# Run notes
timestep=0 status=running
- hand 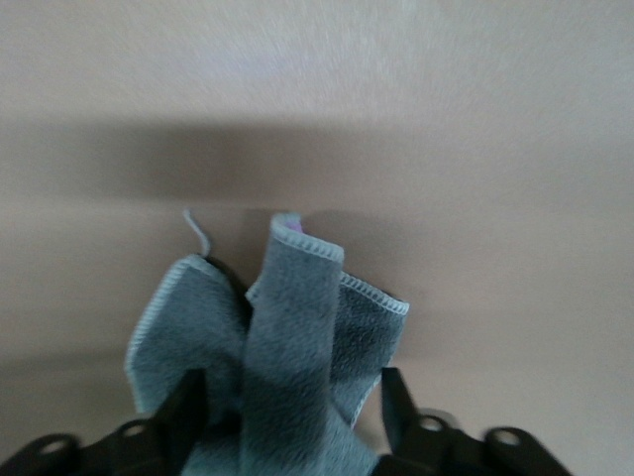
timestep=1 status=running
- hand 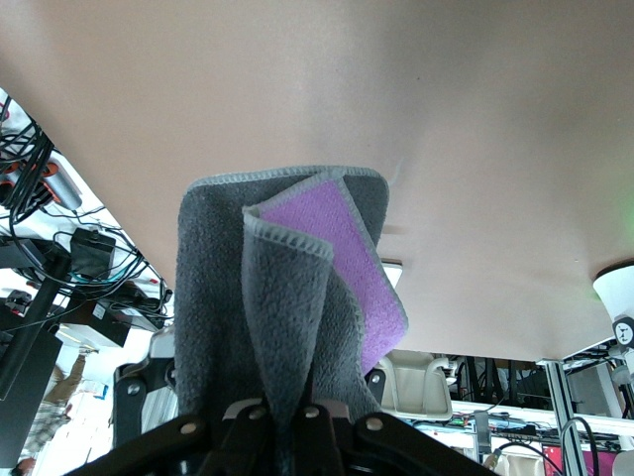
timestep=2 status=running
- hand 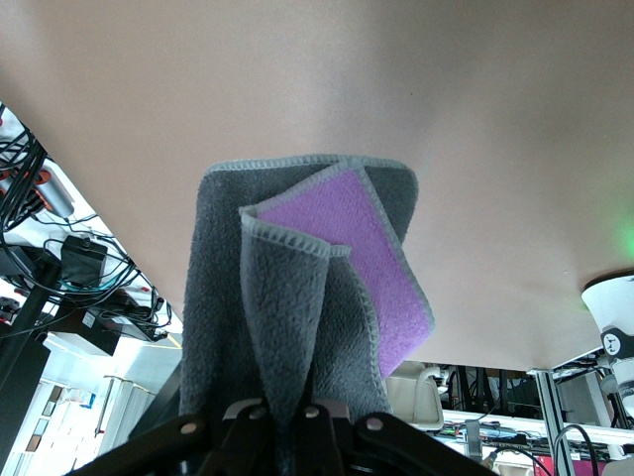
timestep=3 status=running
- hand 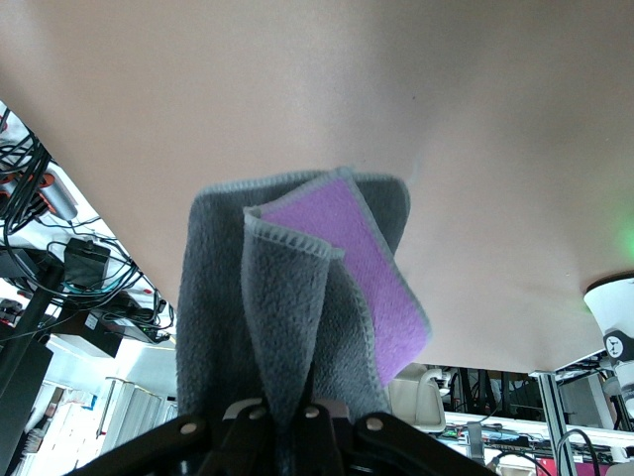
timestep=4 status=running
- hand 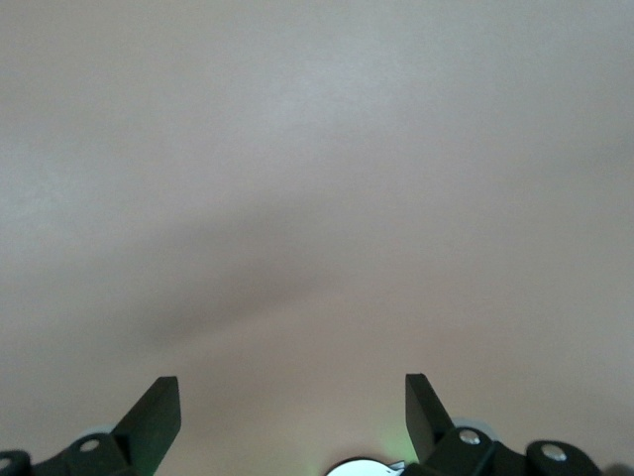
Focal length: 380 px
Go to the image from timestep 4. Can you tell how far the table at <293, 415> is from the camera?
Roughly 64 cm.
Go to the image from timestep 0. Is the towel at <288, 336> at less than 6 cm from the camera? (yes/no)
no
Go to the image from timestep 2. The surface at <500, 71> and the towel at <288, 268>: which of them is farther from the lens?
I'd go with the surface at <500, 71>.
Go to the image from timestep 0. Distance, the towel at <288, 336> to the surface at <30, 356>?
Around 14 cm, point to point.
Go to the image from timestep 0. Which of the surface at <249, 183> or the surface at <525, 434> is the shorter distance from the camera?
The surface at <525, 434> is nearer the lens.
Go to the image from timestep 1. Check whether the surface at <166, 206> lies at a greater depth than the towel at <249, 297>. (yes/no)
yes
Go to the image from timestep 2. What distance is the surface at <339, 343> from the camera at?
15 cm or so.
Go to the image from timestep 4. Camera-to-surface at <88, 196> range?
Maybe 52 cm.
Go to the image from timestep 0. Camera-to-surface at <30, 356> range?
Roughly 18 cm.
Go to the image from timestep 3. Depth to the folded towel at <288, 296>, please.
About 13 cm.
